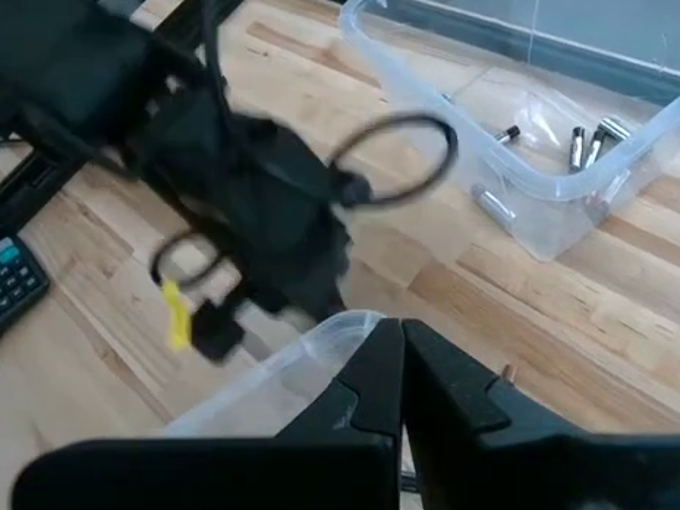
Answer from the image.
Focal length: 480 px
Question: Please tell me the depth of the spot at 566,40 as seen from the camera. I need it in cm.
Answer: 47cm

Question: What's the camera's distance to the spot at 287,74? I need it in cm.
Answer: 59cm

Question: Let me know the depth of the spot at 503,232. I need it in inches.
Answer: 16in

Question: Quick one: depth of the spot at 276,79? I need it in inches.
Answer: 23in

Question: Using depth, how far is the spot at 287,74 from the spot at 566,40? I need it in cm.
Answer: 32cm

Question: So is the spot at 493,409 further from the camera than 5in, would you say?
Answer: no

